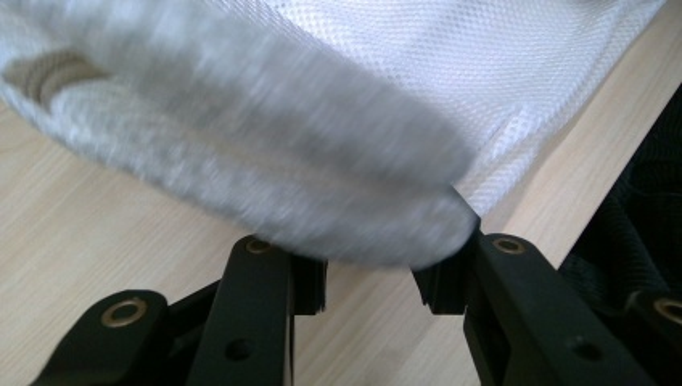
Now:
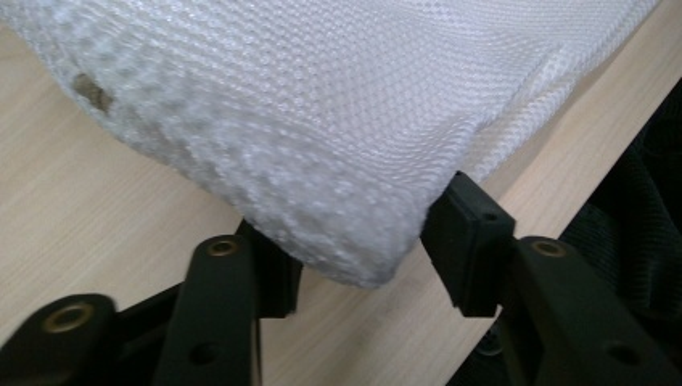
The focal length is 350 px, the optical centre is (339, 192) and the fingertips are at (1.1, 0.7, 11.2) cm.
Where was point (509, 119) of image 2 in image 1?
[472, 188]
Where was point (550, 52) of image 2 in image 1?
[510, 116]
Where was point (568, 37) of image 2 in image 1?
[530, 98]
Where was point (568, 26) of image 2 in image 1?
[530, 86]
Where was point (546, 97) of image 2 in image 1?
[509, 164]
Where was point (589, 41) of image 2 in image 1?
[551, 100]
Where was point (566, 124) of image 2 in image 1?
[540, 179]
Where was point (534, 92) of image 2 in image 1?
[498, 156]
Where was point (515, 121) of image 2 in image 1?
[479, 189]
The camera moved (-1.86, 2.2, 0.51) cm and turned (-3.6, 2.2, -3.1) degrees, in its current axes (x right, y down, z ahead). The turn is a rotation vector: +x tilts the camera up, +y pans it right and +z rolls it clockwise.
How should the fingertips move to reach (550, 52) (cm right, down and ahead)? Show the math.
In image 1: (510, 116)
Lens distortion: small
Corrected for the turn = (510, 116) rotated by (3.6, -2.2, 3.1) degrees = (500, 103)
Shift in y = 103 − 52 = 51 px
Pixels from centre = 103 − 192 = -89 px
Depth = (focal length × move down − pixels from centre × move ahead) ÷ shift = (350 × 2.2 − (-89) × 0.51) ÷ 51 = (770 − (-45.39)) ÷ 51 = 815.39 ÷ 51 = 16.0 cm
Right of the camera ≈ 9.8 cm
Down from the camera ≈ -6.5 cm
From the fingertips = (right, down, depth) − fingertips = (9.8, -6.5, 16.0) − (1.1, 0.7, 11.2) = (8.7, -7.2, 4.8) cm
Between the fingers? no
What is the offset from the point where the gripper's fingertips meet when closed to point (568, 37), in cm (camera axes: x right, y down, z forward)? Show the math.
In image 1: (530, 98)
Lens distortion: small
Corrected for the turn = (530, 98) rotated by (3.6, -2.2, 3.1) degrees = (521, 86)
Shift in y = 86 − 37 = 49 px
Pixels from centre = 86 − 192 = -106 px
Depth = (focal length × move down − pixels from centre × move ahead) ÷ shift = (350 × 2.2 − (-106) × 0.51) ÷ 49 = (770 − (-54.06)) ÷ 49 = 824.06 ÷ 49 = 16.8 cm
Right of the camera ≈ 11.2 cm
Down from the camera ≈ -7.5 cm
From the fingertips = (right, down, depth) − fingertips = (11.2, -7.5, 16.8) − (1.1, 0.7, 11.2) = (10.1, -8.2, 5.6) cm
Between the fingers? no
